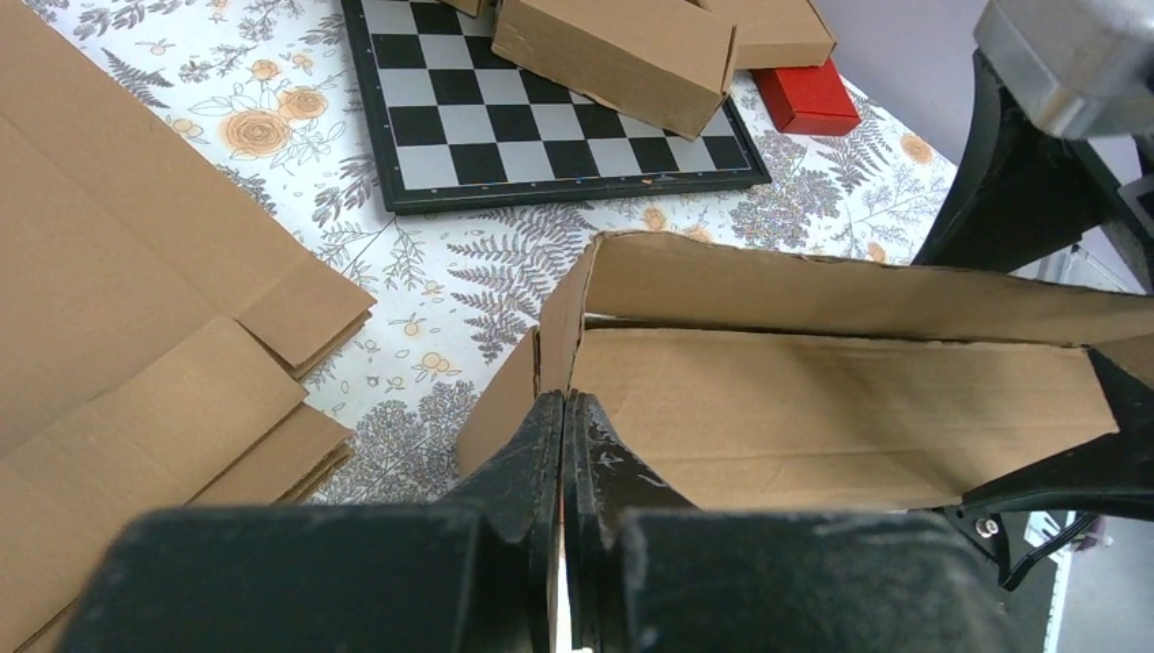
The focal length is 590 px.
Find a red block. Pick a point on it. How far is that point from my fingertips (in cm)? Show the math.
Where the fingertips would meet: pixel (571, 406), depth ≈ 14.9 cm
Red block: pixel (803, 91), depth ≈ 55.5 cm
Ahead = object depth - fingertip depth = 55.5 - 14.9 = 40.6 cm
Right of the fingertips ≈ 21.6 cm
Down from the fingertips ≈ -24.9 cm
Distance = √(ahead² + right² + down²) = √(40.6² + 21.6² + (-24.9)²) = 52.3 cm
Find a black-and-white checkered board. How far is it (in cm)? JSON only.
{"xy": [490, 139], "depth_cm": 42.1}
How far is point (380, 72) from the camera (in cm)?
41.6
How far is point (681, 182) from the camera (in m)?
0.462
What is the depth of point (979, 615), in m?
0.030
